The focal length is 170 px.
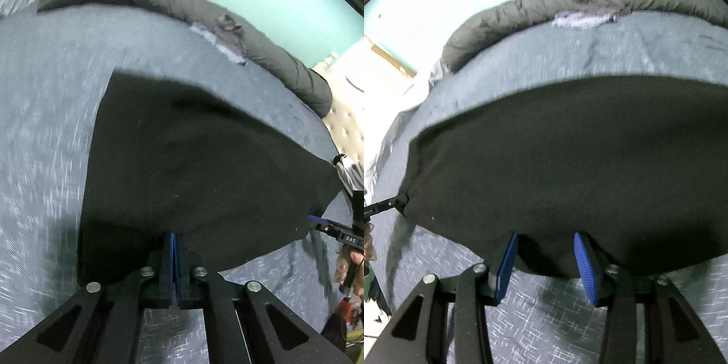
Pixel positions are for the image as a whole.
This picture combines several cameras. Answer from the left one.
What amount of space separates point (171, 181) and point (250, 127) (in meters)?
0.160

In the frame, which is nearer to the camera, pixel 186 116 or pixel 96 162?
pixel 96 162

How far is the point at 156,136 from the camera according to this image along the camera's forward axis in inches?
6.08

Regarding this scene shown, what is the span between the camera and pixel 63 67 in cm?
15.1

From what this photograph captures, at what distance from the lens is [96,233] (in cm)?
10.8

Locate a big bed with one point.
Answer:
(16, 139)

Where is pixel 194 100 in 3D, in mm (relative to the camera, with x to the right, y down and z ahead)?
(16, -95, 186)

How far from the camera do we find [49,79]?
13.4 centimetres

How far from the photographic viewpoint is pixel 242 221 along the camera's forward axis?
0.575ft

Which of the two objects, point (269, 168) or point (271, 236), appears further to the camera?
point (269, 168)

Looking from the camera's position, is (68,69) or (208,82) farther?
(208,82)

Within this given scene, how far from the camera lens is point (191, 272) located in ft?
0.254

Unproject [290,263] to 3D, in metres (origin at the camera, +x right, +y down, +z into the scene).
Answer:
(0.179, 0.127, 0.217)

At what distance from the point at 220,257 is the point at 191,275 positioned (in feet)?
0.281

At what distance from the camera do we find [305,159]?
1.132 feet

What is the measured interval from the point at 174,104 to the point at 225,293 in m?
0.172

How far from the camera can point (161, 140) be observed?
15.6 cm

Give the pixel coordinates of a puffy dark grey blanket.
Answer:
(282,58)
